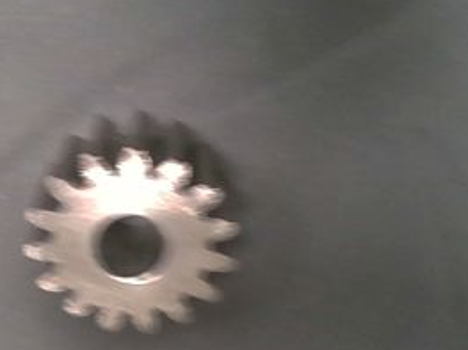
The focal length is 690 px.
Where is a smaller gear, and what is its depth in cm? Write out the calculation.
Pixel: (129, 247)
Edges: (47, 235), (216, 244)
Size in the image = √((216 - 47)² + (244 - 235)²) = 169 px
Real size ≈ 3.4 cm
Distance = focal length · real size / size in the image = 690 · 3.4 / 169 = 13.9 cm
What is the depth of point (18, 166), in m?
0.155
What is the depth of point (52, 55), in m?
0.143
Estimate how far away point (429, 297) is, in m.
0.168
